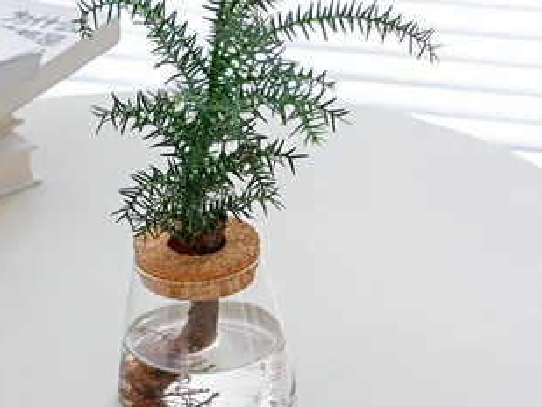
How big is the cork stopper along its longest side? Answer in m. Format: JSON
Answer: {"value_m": 0.08}
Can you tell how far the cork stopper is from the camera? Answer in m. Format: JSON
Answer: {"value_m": 1.70}
